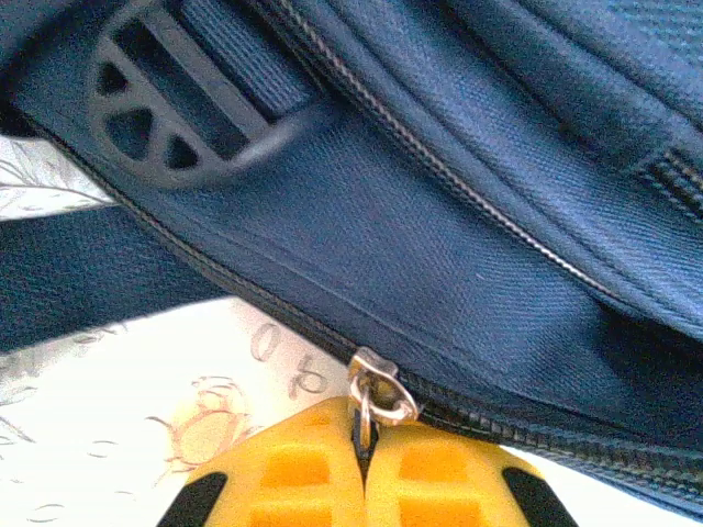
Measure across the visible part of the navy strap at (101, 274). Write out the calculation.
Real span ≈ 2.4 cm
Edge pixels: (85, 210), (113, 321)
Span in the image = √((113 - 85)² + (321 - 210)²) = 114 px
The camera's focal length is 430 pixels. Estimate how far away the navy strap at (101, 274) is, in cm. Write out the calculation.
Depth = focal length × real span / span in the image = 430 × 2.4 / 114 = 9.1 cm
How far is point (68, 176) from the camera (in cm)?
9.2
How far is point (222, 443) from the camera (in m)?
0.09
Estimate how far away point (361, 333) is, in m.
0.07
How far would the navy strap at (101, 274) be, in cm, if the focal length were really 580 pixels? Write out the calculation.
Depth = focal length × real span / span in the image = 580 × 2.4 / 114 = 12.2 cm
